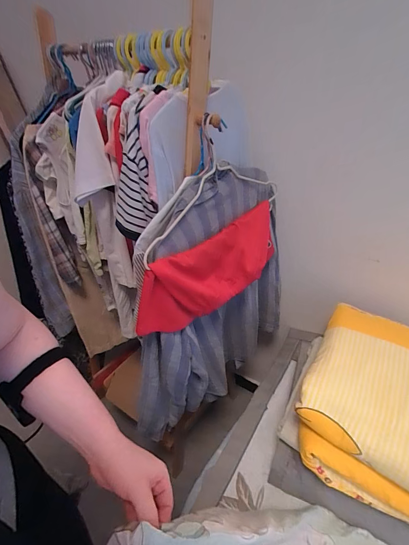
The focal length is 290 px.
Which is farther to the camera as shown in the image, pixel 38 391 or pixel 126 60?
pixel 126 60

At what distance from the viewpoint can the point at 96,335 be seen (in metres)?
1.134

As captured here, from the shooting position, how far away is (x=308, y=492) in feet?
2.181

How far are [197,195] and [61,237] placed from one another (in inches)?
20.89

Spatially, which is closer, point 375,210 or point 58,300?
point 375,210

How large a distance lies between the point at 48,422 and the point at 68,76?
2.691 feet

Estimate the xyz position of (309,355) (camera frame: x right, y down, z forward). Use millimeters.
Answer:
(289, 226, 794)

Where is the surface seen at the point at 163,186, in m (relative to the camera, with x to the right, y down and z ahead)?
(-0.081, -0.168, 0.569)

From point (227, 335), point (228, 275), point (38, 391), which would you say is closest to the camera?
point (38, 391)

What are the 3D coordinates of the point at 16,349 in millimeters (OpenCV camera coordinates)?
(-243, 99, 374)

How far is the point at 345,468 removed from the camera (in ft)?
1.797

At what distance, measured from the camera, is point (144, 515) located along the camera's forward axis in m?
0.326

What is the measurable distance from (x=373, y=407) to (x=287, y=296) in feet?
1.762

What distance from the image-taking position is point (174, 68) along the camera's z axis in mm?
543

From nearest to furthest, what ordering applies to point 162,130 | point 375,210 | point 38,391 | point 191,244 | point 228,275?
point 38,391 → point 162,130 → point 191,244 → point 228,275 → point 375,210

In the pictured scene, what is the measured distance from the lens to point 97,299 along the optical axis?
3.500 feet

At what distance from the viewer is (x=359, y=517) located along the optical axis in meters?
0.622

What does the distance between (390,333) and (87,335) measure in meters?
1.007

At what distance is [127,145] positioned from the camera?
0.524 m

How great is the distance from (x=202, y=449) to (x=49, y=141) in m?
1.255

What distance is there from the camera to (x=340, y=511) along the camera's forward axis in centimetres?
63.8

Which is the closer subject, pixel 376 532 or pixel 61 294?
pixel 376 532

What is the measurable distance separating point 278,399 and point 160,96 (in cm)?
82.3
